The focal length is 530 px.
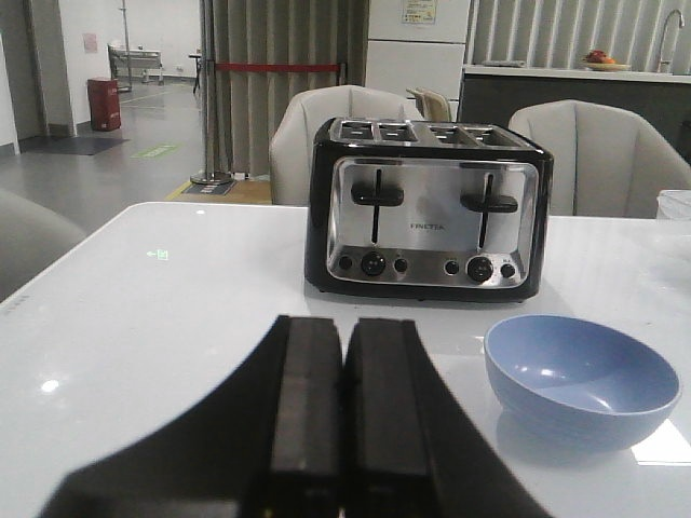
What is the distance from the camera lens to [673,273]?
71.7 cm

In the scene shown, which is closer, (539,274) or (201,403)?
(201,403)

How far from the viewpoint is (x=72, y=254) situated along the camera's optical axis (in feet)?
2.273

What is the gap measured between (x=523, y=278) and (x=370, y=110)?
1.093 metres

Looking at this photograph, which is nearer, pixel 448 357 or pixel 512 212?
pixel 448 357

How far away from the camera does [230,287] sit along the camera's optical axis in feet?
2.029

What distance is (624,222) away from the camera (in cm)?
92.6

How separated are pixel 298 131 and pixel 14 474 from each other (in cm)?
122.9

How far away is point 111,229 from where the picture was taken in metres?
0.788

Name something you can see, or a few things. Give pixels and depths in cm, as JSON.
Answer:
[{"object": "toaster", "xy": [430, 210], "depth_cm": 56.2}, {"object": "blue bowl", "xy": [581, 378], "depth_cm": 44.9}]

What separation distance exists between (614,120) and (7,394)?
4.769ft

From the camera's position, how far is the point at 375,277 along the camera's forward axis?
577mm

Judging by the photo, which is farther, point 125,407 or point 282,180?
point 282,180

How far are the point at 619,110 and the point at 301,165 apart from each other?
2.842 ft

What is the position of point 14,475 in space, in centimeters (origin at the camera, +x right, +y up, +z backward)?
(-21.2, -15.4, -34.0)

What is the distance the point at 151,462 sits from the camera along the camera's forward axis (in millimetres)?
66

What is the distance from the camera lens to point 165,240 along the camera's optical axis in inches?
29.69

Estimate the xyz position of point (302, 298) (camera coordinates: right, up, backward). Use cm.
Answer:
(-4.9, -7.2, -59.9)
